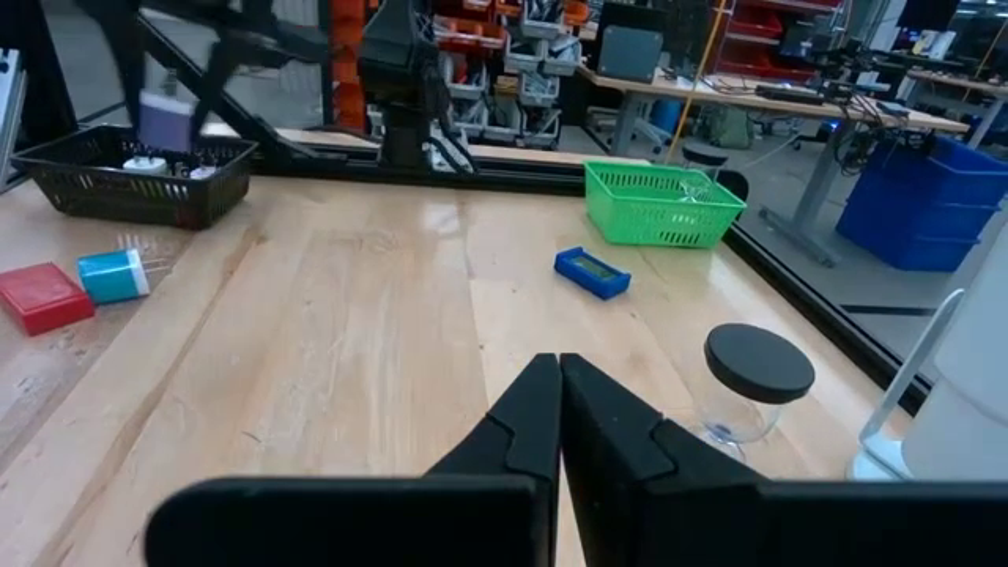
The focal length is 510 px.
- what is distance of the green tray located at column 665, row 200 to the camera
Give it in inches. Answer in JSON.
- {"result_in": 20.2}
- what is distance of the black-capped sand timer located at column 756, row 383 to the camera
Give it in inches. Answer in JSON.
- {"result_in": 8.3}
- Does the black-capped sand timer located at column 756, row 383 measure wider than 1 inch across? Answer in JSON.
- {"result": true}
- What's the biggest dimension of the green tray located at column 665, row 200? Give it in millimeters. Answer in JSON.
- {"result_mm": 161}
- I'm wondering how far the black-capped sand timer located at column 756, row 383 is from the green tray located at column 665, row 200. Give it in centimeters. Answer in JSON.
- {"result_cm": 33.0}
